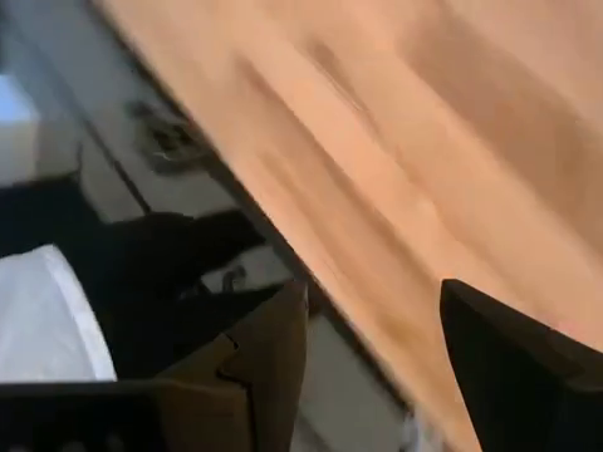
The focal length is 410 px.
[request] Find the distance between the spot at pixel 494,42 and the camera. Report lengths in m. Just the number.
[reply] 0.216
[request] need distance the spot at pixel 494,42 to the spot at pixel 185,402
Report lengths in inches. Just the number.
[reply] 9.6
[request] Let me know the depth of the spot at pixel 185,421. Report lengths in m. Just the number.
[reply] 0.041
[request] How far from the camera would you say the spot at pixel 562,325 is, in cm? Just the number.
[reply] 23.6
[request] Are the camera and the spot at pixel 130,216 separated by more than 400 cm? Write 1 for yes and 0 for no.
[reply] 0
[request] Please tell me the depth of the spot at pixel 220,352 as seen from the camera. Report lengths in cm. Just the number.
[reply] 6.8
